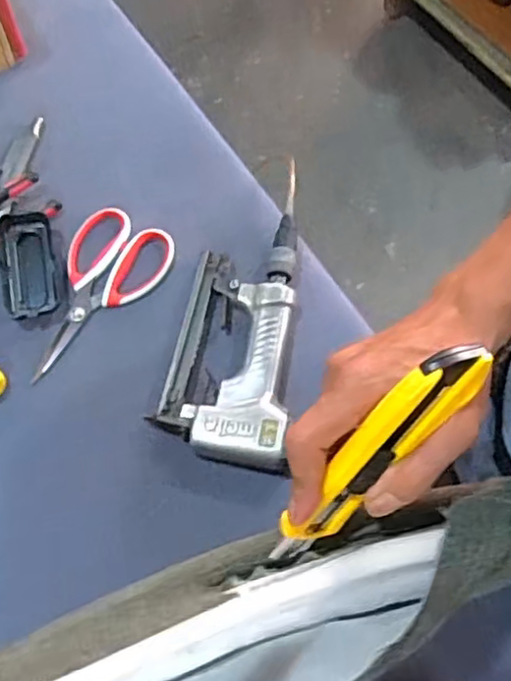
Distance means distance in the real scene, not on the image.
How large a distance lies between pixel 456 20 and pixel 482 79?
0.501 ft

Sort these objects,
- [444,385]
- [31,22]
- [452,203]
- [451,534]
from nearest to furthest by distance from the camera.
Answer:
[444,385] → [451,534] → [31,22] → [452,203]

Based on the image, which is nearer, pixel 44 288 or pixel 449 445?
pixel 449 445

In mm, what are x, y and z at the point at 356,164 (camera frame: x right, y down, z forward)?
(250, -439, 1635)

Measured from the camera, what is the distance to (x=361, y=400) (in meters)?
0.327

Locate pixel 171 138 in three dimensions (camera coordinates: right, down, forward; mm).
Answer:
(-98, -238, 766)

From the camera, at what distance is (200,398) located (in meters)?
0.599

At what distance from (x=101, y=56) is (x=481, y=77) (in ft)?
3.713

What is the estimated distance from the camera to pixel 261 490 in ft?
1.954

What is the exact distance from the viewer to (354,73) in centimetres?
166.7

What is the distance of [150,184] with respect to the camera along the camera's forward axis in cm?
73.3

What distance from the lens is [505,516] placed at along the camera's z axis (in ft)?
1.190

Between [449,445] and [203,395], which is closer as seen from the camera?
[449,445]

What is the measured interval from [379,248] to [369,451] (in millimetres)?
1281

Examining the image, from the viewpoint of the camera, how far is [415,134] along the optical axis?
1.643 meters

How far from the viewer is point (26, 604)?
551 mm

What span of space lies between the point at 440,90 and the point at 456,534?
150.8cm

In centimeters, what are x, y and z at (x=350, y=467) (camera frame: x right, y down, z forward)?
(4.8, 6.4, 33.4)

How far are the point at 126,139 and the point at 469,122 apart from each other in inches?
45.44

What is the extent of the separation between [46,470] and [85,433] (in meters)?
0.046

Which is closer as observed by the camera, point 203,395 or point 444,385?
point 444,385

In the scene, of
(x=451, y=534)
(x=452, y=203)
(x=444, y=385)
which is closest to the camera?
(x=444, y=385)

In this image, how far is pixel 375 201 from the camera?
5.239 ft
